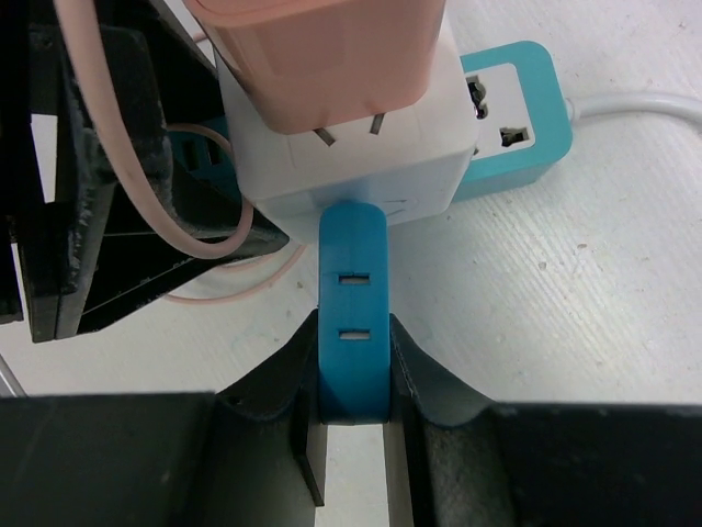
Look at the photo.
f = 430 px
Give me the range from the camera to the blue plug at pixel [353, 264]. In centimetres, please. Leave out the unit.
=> 10.3
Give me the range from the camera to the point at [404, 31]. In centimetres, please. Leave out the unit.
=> 7.3
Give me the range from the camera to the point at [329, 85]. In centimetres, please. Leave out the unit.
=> 8.4
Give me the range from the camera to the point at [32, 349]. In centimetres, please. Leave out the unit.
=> 25.8
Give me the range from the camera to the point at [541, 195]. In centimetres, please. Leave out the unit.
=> 19.3
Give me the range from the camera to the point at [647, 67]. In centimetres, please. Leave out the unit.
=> 18.0
